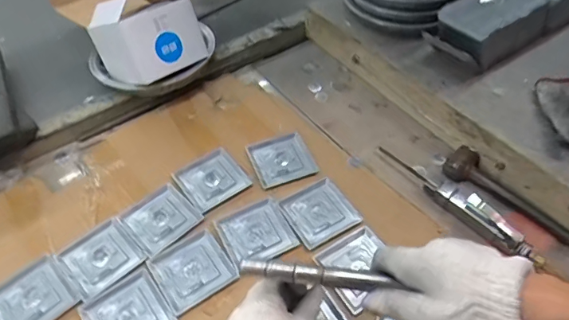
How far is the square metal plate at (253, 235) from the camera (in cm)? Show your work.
Endpoints: (225, 248), (286, 219)
True size ~ 9.2 cm
Apparent size = sqrt((286 - 225)**2 + (248 - 219)**2) = 68 px
Focal length ~ 450 px
Distance from the camera = focal length * true size / apparent size = 450 * 9.2 / 68 = 60.9 cm
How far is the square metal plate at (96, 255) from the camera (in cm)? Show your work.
Endpoints: (70, 276), (130, 236)
True size ~ 9.6 cm
Apparent size = sqrt((130 - 70)**2 + (276 - 236)**2) = 72 px
Distance from the camera = focal length * true size / apparent size = 450 * 9.6 / 72 = 60.0 cm
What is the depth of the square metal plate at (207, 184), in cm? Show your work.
Endpoints: (185, 195), (237, 163)
True size ~ 9.3 cm
Apparent size = sqrt((237 - 185)**2 + (195 - 163)**2) = 61 px
Distance from the camera = focal length * true size / apparent size = 450 * 9.3 / 61 = 68.6 cm
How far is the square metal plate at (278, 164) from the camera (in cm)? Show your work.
Endpoints: (253, 168), (309, 150)
True size ~ 9.1 cm
Apparent size = sqrt((309 - 253)**2 + (168 - 150)**2) = 59 px
Distance from the camera = focal length * true size / apparent size = 450 * 9.1 / 59 = 69.4 cm
